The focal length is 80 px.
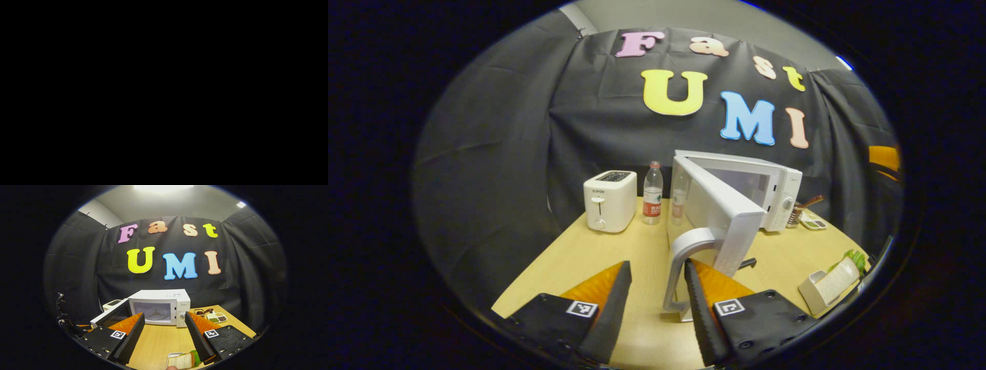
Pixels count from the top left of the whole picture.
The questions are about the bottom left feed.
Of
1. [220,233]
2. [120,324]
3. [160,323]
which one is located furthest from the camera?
[220,233]

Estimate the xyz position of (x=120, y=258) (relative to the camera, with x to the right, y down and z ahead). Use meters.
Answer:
(-0.507, -0.281, 0.833)

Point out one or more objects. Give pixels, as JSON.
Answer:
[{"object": "sandwich", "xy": [182, 360]}, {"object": "small white tray", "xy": [171, 355]}]

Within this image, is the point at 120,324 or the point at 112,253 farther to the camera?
the point at 112,253

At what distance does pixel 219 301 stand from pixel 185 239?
0.900 m

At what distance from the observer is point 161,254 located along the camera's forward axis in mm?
828

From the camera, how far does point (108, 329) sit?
0.214ft

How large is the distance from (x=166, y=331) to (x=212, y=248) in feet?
3.387

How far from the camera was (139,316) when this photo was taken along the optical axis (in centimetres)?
13.3

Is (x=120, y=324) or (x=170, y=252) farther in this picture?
(x=170, y=252)

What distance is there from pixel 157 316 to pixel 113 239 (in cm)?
114.8

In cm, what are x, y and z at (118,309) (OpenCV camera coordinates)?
(-23.0, 17.0, 33.7)

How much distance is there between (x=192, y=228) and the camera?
80.4 centimetres

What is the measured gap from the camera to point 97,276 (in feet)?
2.657

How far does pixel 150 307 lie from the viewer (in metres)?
0.523

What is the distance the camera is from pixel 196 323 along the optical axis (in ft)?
0.334

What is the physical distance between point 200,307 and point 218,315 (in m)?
0.283

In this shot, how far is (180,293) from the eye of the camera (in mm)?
597
